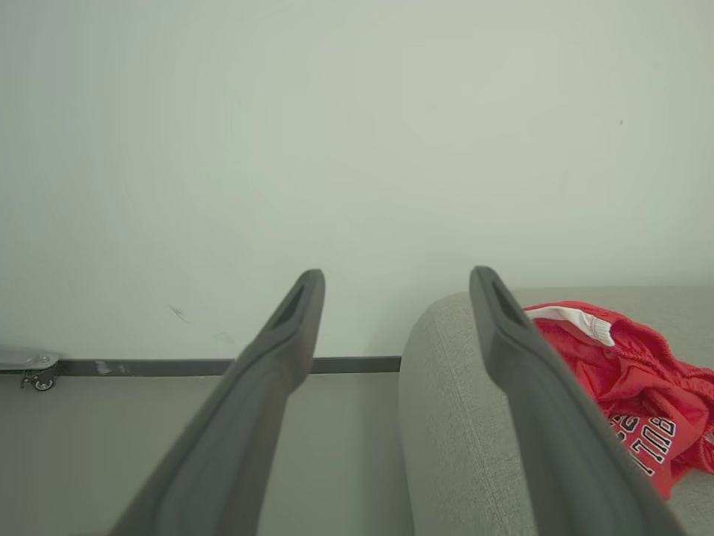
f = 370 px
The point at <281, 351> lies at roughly 0.080 m from the camera.
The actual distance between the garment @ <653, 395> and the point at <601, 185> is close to 0.534 m.
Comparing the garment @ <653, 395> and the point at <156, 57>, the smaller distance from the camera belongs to the garment @ <653, 395>.
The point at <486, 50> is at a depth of 0.594 m.
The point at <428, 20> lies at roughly 0.581 m from the camera.
